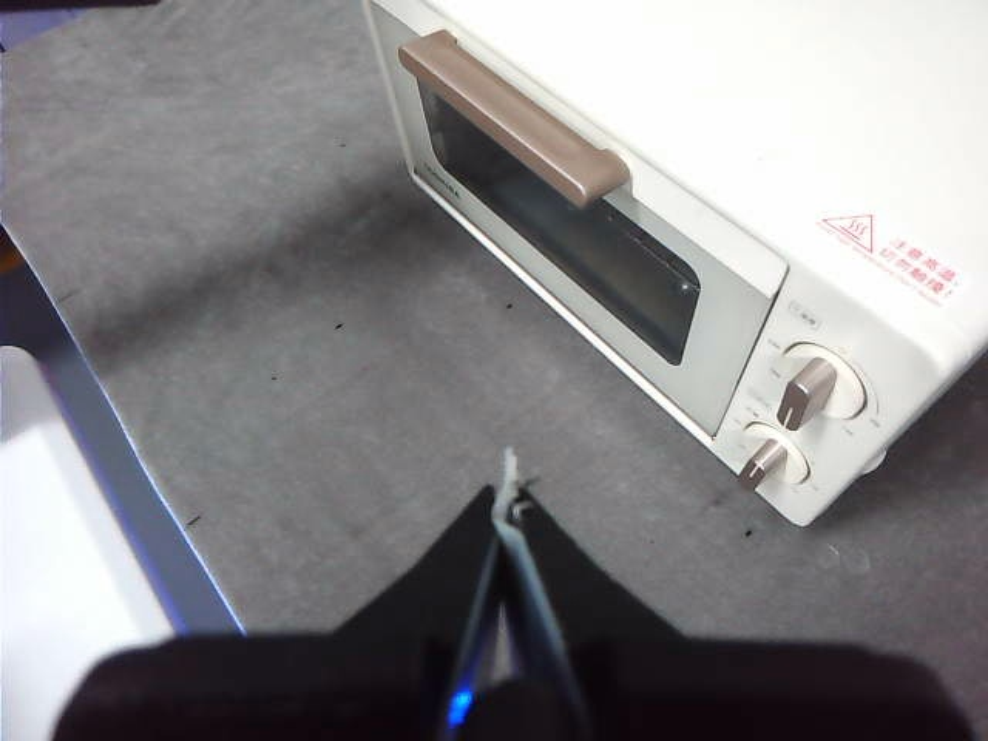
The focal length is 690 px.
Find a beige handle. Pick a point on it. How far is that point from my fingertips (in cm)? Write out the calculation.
Where the fingertips would meet: pixel (505, 502), depth ≈ 13.4 cm
Beige handle: pixel (581, 170), depth ≈ 28.5 cm
Forward = object depth - fingertip depth = 28.5 - 13.4 = 15.1 cm
Right of the fingertips ≈ 3.1 cm
Down from the fingertips ≈ -10.7 cm
Distance = √(forward² + right² + down²) = √(15.1² + 3.1² + (-10.7)²) = 18.8 cm
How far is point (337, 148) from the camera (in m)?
0.585
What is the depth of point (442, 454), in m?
0.441
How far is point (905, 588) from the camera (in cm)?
38.5
